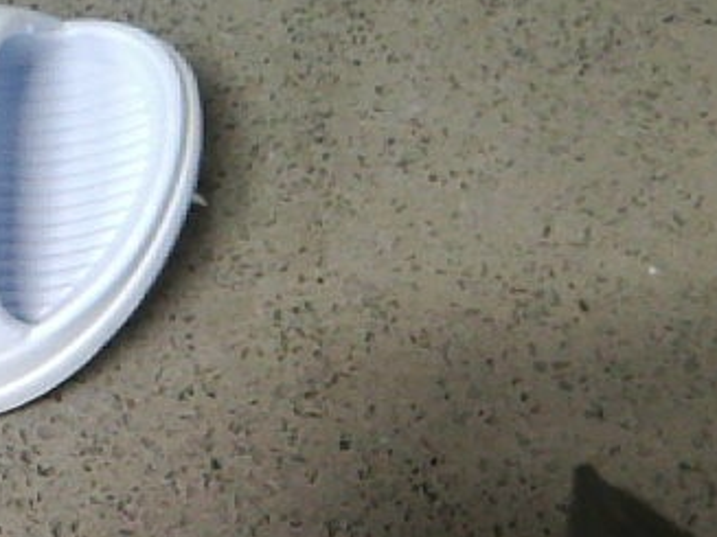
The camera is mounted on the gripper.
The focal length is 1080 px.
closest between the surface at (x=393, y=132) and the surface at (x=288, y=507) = the surface at (x=288, y=507)
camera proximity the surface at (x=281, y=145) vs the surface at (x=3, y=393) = the surface at (x=3, y=393)
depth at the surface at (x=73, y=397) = 253 millimeters
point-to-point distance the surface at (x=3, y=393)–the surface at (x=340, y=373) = 79 millimeters
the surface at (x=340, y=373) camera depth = 260 millimeters
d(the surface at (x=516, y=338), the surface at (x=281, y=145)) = 77 millimeters
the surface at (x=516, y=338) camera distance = 266 millimeters
